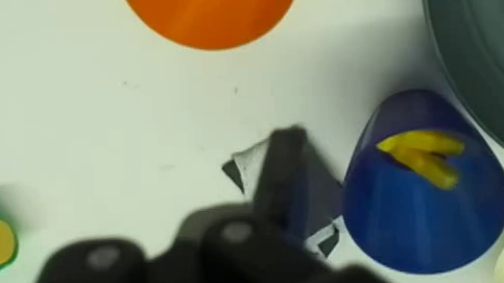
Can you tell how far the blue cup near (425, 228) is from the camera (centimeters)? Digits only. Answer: 37.4
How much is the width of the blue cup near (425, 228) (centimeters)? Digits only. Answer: 8.0
